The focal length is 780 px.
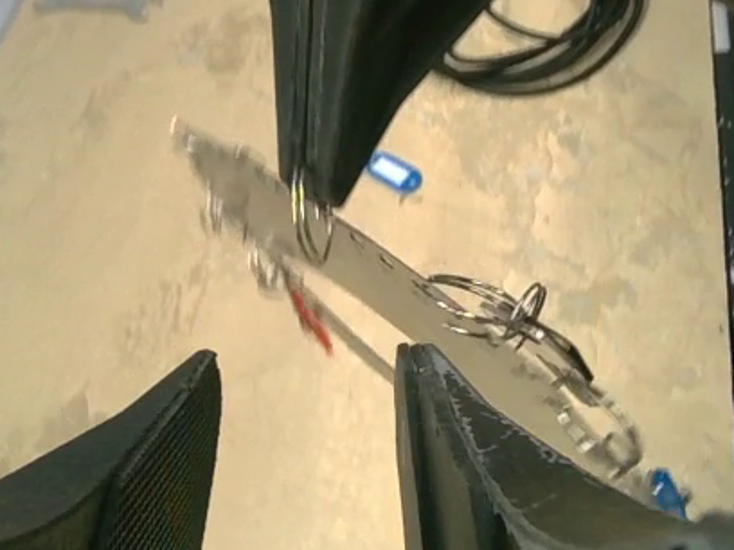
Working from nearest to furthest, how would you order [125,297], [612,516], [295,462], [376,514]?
[612,516] < [376,514] < [295,462] < [125,297]

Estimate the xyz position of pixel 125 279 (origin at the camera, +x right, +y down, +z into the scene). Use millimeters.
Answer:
(-191, 3, 607)

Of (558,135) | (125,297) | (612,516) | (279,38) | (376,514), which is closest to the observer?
(612,516)

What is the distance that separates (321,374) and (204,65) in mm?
337

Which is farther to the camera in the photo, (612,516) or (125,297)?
(125,297)

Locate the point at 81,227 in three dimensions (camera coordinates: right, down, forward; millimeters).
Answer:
(-241, -41, 649)

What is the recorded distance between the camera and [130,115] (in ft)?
2.28

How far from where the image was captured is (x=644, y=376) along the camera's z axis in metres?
0.45

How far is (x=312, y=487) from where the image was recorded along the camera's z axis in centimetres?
48.2

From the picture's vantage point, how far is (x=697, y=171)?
0.50 m

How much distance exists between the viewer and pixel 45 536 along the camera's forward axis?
69 mm

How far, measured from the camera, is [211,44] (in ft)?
2.33

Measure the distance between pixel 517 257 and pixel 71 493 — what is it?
44.9 cm

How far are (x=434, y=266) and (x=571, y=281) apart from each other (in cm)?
9.1

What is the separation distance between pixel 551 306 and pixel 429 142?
0.537 ft

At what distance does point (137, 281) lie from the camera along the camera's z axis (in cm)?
60.2

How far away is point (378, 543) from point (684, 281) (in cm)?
24.0

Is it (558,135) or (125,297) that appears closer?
(558,135)

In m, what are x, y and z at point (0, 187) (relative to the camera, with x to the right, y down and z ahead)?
(-0.340, -0.081, 0.707)

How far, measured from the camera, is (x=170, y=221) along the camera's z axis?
620 mm

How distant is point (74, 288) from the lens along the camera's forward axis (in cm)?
61.9

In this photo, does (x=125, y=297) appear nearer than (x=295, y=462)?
No

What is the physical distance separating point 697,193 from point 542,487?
454 mm
